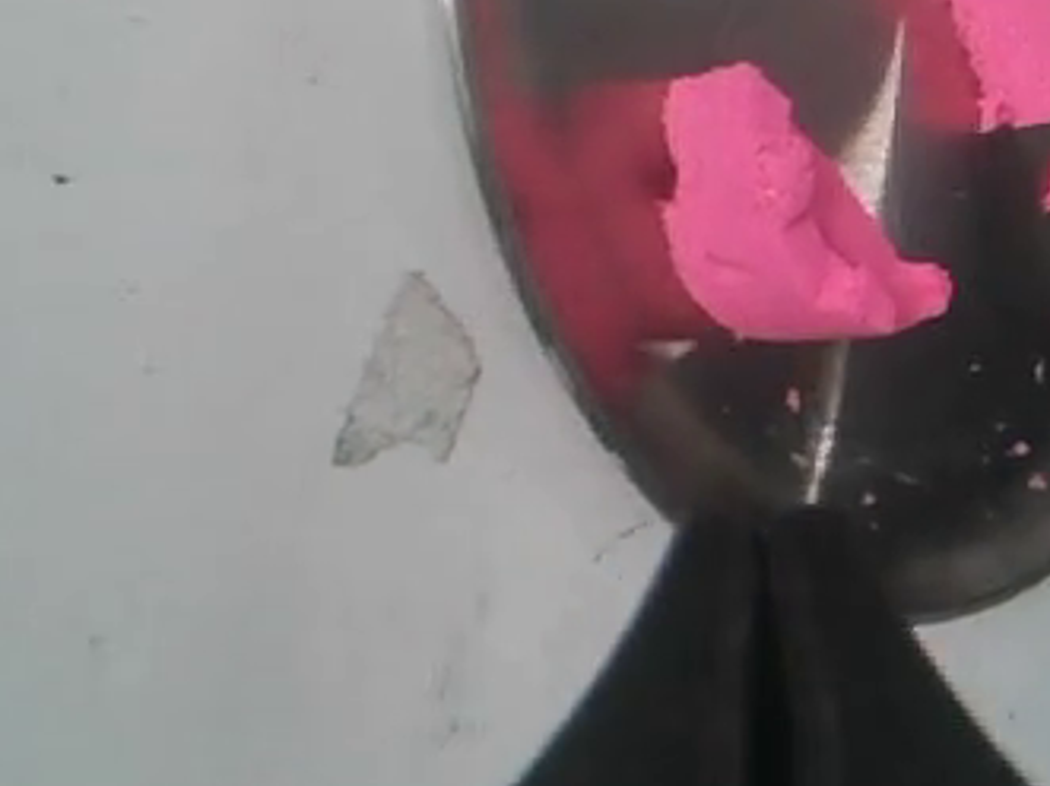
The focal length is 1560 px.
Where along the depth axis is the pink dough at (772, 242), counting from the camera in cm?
roughly 27.3 cm
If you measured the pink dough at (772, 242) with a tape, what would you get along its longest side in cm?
roughly 5.4 cm
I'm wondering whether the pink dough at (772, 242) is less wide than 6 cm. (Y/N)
Y
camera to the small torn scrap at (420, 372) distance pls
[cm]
roughly 25.3 cm
